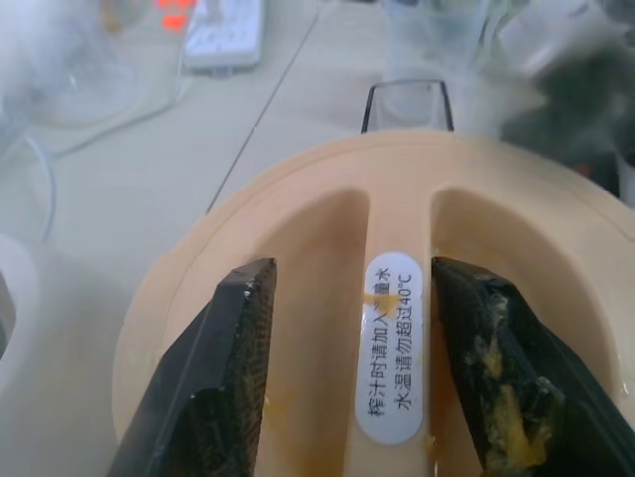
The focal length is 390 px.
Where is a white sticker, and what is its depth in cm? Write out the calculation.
Position in the image: (389, 343)
Opposite edges: (389, 251), (389, 444)
Size in pixels = 444 - 251 = 193 px
Physical size: about 4.4 cm
Distance = focal length * physical size / size in pixels = 390 * 4.4 / 193 = 8.9 cm
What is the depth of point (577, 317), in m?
0.094
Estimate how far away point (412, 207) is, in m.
0.110
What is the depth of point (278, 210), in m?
0.118
